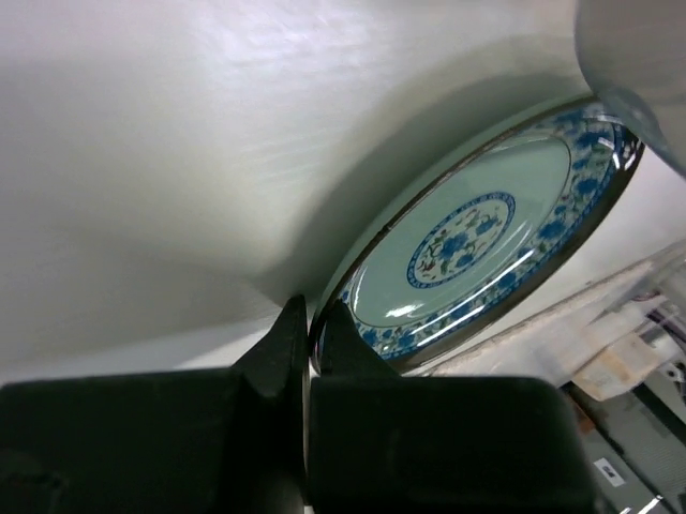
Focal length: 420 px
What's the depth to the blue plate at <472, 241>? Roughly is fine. It's 18 centimeters away.
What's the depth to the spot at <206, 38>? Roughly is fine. It's 7 centimeters away.
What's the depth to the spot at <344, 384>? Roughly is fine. It's 4 centimeters away.
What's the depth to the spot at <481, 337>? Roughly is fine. It's 32 centimeters away.
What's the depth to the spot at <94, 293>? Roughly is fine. It's 10 centimeters away.
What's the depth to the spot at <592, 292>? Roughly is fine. It's 39 centimeters away.
